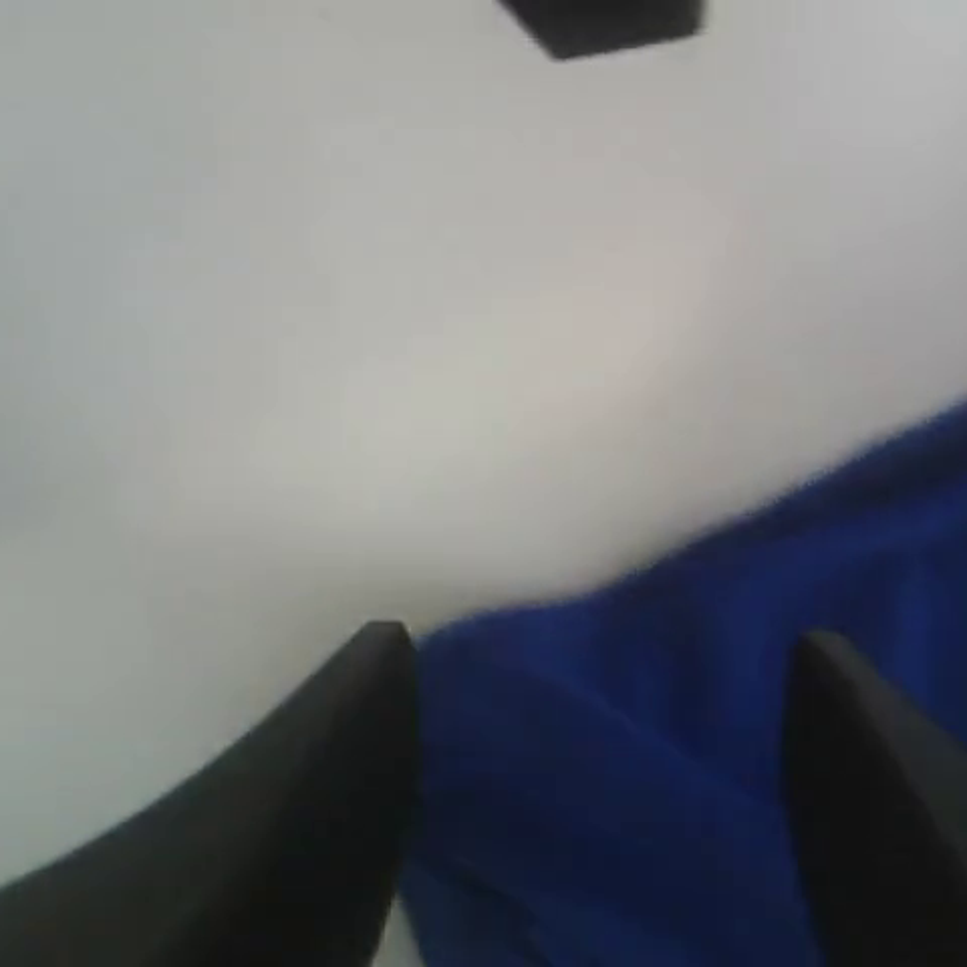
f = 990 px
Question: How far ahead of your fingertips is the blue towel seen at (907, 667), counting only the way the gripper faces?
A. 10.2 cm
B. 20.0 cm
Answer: A. 10.2 cm

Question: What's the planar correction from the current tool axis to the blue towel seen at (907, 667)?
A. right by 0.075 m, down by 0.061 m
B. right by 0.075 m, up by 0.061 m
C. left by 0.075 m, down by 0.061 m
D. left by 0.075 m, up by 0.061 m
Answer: A. right by 0.075 m, down by 0.061 m

